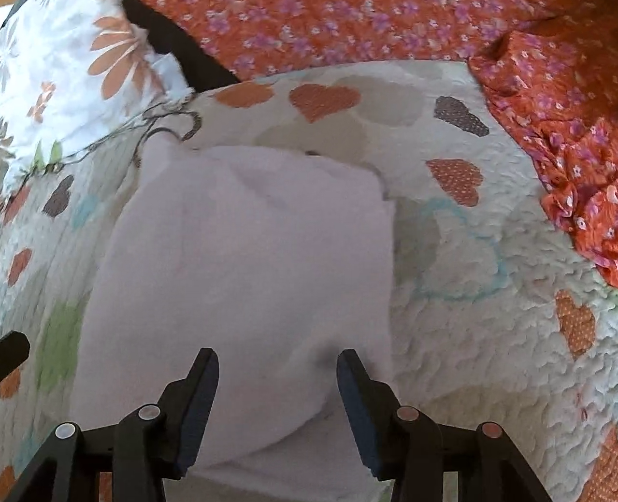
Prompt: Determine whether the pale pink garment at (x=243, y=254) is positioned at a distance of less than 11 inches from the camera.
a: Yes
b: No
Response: a

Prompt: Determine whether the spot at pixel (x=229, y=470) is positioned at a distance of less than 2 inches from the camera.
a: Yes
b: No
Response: b

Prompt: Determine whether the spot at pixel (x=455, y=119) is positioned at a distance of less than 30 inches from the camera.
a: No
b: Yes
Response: b

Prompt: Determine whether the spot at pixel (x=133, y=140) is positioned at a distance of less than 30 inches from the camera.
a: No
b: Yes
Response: b

